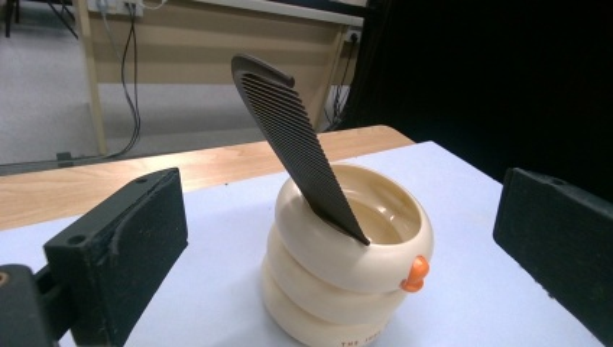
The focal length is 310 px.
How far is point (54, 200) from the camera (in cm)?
29.1
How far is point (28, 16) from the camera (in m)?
2.694
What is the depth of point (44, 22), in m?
2.697
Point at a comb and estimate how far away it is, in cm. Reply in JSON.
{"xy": [292, 142], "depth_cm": 13.0}
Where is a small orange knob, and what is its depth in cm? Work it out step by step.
Location: (415, 273)
Edge pixels: (407, 292), (426, 258)
Size in the image = sqrt((426 - 407)^2 + (292 - 258)^2) = 39 px
True size: about 2.2 cm
Distance from the camera = focal length * true size / size in the image = 310 * 2.2 / 39 = 17.5 cm
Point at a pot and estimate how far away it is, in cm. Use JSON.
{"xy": [346, 266], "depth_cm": 16.7}
